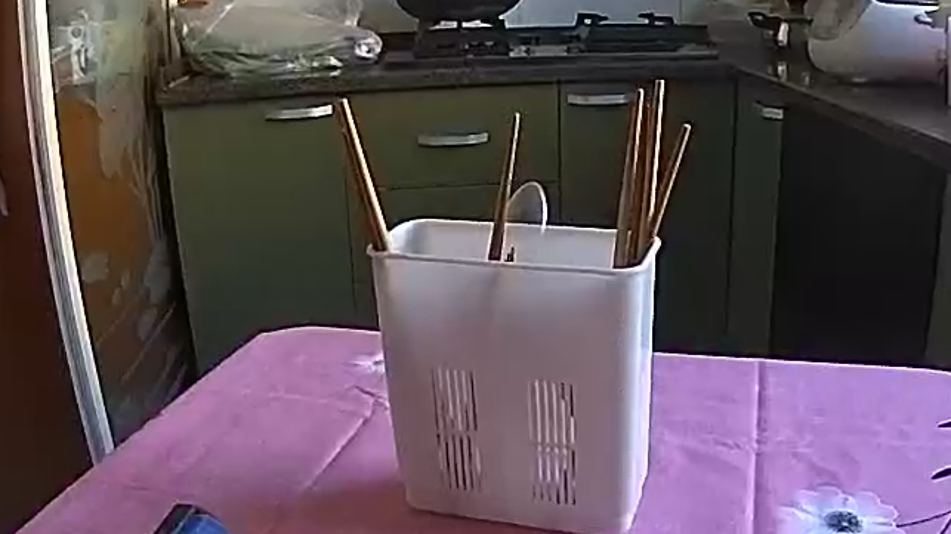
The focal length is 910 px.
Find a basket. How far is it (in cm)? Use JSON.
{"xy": [512, 363], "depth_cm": 45.5}
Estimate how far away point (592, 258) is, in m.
0.484
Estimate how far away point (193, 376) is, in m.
2.036
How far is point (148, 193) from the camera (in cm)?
179.3
